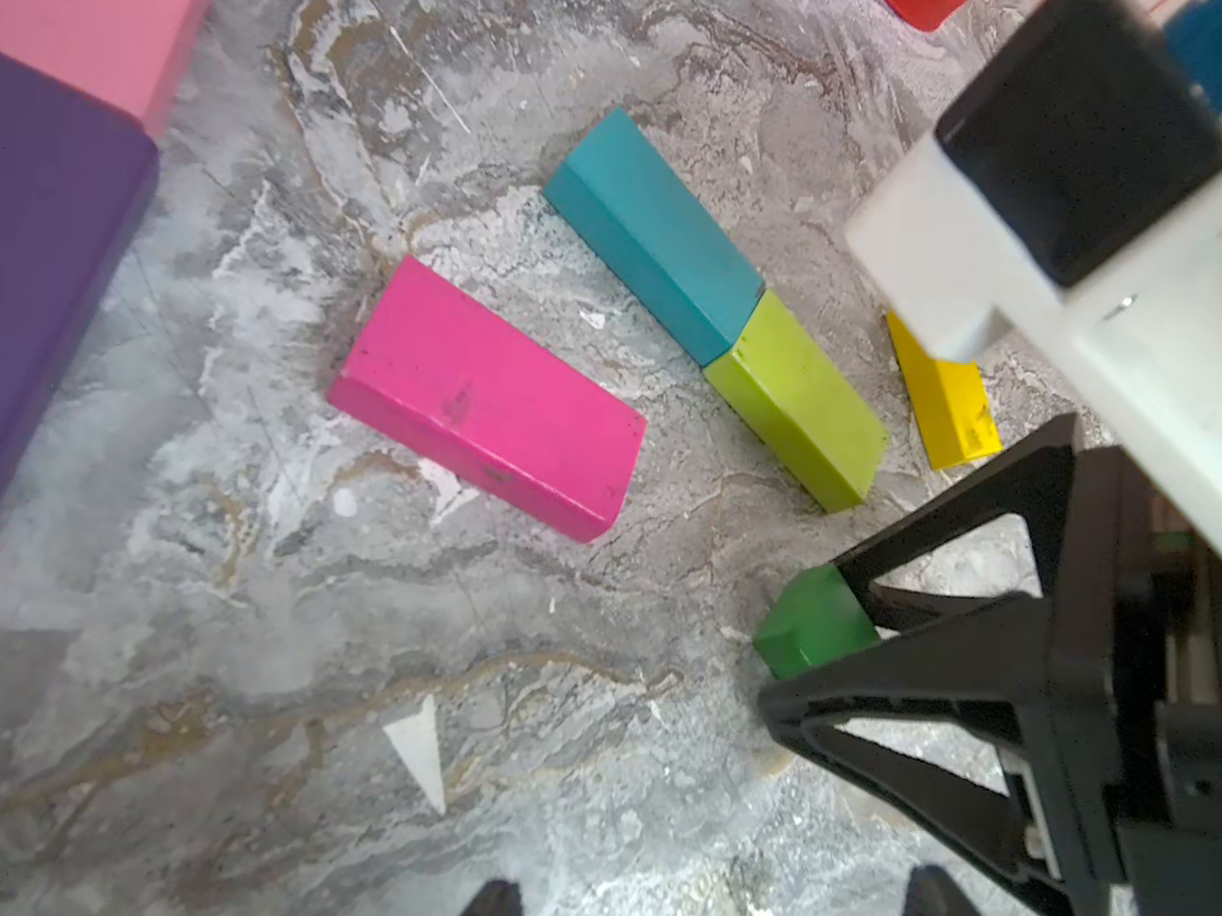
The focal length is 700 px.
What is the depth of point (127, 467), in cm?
11.2
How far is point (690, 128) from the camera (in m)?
0.22
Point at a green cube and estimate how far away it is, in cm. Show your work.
Location: (812, 630)
Opposite edges: (753, 643), (856, 600)
Span in the image = √((856 − 753)² + (643 − 600)²) = 112 px
Real span ≈ 2.9 cm
Distance = focal length × real span / span in the image = 700 × 2.9 / 112 = 18.1 cm
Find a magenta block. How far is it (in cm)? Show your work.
Location: (446, 379)
Opposite edges: (365, 328), (631, 477)
Span in the image = √((631 − 365)² + (477 − 328)²) = 305 px
Real span ≈ 5.8 cm
Distance = focal length × real span / span in the image = 700 × 5.8 / 305 = 13.3 cm
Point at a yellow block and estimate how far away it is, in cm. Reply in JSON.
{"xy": [944, 388], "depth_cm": 25.1}
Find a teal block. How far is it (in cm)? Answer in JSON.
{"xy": [619, 193], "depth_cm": 17.3}
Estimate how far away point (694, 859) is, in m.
0.16
